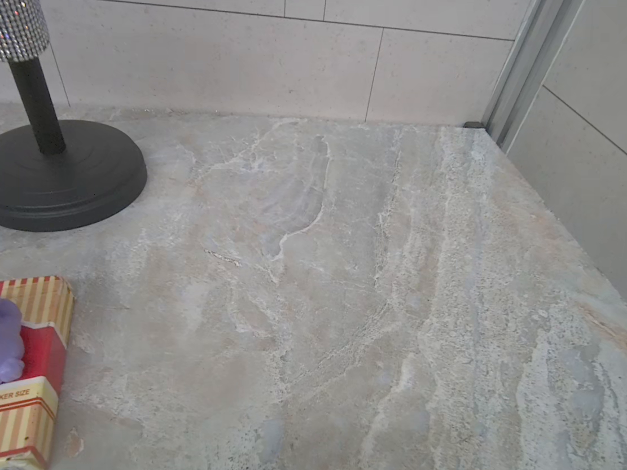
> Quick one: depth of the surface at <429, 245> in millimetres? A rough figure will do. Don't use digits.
Two hundred eighty-four millimetres
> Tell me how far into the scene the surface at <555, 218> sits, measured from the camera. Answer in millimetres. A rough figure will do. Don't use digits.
Three hundred thirty-four millimetres
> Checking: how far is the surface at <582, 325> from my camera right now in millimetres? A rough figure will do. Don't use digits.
Two hundred forty-three millimetres
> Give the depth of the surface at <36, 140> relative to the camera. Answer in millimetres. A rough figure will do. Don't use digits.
Two hundred ninety-one millimetres
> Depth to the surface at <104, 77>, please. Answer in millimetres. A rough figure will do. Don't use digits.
Three hundred eighty-five millimetres
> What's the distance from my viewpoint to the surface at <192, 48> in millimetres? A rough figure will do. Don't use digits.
Three hundred ninety millimetres
